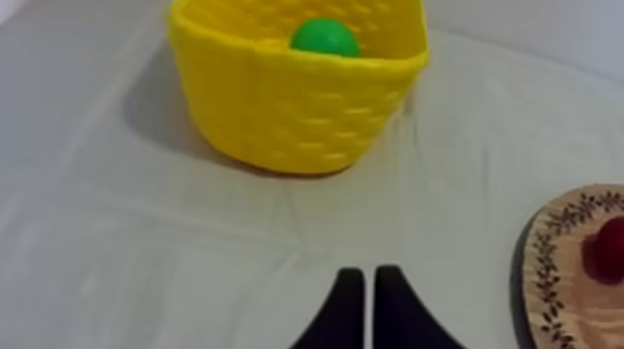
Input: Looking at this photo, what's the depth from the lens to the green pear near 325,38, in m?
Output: 0.457 metres
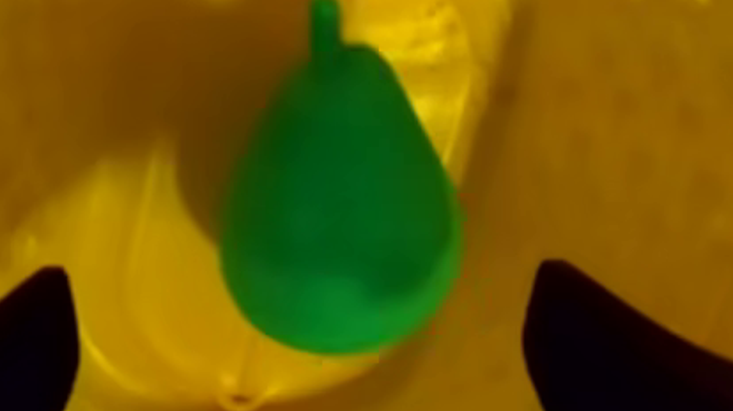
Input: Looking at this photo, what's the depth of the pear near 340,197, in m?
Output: 0.158 metres
